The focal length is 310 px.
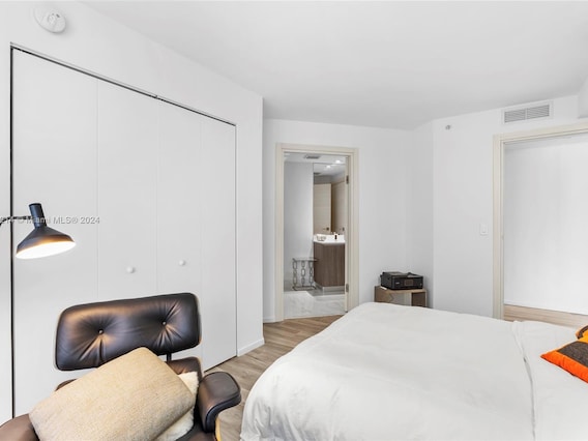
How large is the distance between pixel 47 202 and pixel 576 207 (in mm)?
5781

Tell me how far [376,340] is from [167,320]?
118cm

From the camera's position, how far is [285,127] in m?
3.92

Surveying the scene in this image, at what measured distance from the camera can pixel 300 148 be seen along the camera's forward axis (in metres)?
3.95

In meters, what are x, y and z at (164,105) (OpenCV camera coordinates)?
(-0.96, -0.86, 2.29)

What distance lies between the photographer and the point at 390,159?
14.3 feet

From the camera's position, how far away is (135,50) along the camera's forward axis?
2.10 meters

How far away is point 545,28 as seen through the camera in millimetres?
2000

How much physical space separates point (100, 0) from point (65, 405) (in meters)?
2.09

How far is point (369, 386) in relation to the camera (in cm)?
130

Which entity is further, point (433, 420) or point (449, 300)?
point (449, 300)

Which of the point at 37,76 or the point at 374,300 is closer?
the point at 37,76

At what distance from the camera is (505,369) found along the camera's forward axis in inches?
56.2

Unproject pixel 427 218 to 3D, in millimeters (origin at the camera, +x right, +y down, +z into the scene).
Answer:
(1762, -21, 4034)

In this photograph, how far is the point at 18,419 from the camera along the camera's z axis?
1152 mm

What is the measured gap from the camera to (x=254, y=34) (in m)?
2.12

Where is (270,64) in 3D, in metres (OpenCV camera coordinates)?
(-0.19, -1.29, 2.53)

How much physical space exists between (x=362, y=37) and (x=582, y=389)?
2245mm

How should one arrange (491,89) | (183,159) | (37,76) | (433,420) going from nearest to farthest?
(433,420), (37,76), (183,159), (491,89)

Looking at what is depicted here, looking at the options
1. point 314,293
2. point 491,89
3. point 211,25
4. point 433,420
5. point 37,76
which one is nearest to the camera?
point 433,420

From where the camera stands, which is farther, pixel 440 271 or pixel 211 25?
pixel 440 271

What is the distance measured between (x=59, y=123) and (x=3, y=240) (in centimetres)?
68

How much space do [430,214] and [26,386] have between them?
4.05 m
